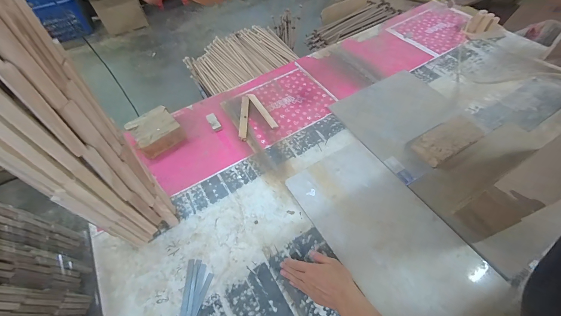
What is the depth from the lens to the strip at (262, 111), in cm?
96.7
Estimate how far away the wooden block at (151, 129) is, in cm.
88.0
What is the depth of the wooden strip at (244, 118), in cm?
95.1
